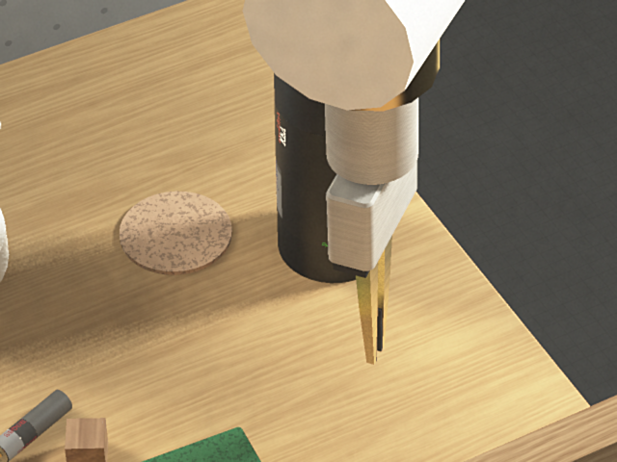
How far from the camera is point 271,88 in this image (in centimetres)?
193.1

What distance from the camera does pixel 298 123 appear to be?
166.7 centimetres

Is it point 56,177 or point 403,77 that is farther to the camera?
point 56,177

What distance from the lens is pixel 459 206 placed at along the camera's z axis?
3.02 metres

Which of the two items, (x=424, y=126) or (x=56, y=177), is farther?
(x=424, y=126)

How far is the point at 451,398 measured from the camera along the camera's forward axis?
169.3 centimetres

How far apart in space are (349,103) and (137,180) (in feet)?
1.68

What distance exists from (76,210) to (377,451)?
0.34m

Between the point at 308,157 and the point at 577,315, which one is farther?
the point at 577,315

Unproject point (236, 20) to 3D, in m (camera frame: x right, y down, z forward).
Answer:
(-0.062, -0.181, 1.992)

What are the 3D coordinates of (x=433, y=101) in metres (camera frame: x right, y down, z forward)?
(0.170, -0.177, 3.158)

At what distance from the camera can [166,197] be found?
1.83m

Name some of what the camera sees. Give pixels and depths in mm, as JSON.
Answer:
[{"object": "cube", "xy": [86, 440], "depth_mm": 1633}]

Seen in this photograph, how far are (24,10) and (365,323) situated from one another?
23.45 inches

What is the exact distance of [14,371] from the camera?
5.626 feet

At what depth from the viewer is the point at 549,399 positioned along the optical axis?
66.61 inches

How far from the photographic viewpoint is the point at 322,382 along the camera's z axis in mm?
1705

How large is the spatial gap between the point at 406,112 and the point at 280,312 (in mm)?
362
